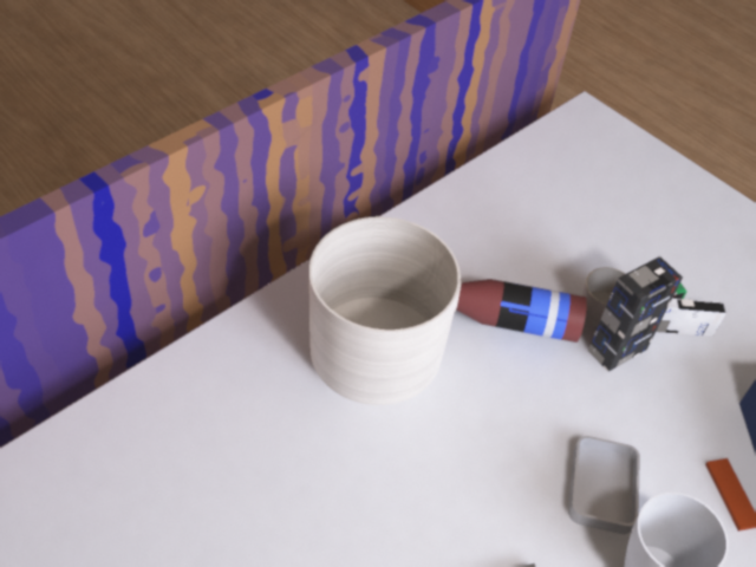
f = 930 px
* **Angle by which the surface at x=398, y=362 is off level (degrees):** 89 degrees
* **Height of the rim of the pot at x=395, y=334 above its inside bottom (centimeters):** 10.3 cm
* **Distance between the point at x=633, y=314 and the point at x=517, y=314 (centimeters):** 10.5 cm
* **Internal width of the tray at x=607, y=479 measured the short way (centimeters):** 4.8 cm
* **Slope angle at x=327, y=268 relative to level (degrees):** 89 degrees
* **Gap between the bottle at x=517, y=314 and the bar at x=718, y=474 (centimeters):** 14.8 cm
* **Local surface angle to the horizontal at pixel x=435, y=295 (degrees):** 88 degrees
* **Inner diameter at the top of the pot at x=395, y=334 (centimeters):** 11.9 cm
